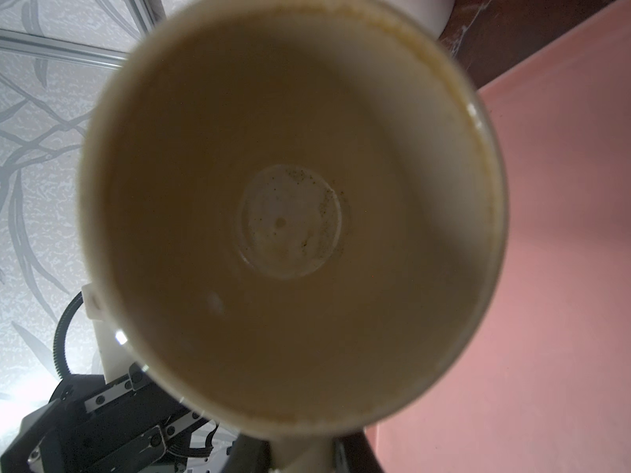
How far from the camera would you say the pink mat @ (584, 245) is?
13.3 centimeters
Range to the point at (125, 395)?
19.6 centimeters
Is the point at (577, 205) more remote from the camera than the metal bar @ (31, 42)?
nope
Which would the camera see as farther away: the point at (585, 377) or the point at (12, 149)?
the point at (12, 149)
what is distance of the point at (519, 111) to the camera
16.7 centimeters
Where along the depth axis is the point at (586, 328), counting from the camera?
13.0 centimeters
What's the depth to the point at (610, 155)?
12.7 centimeters
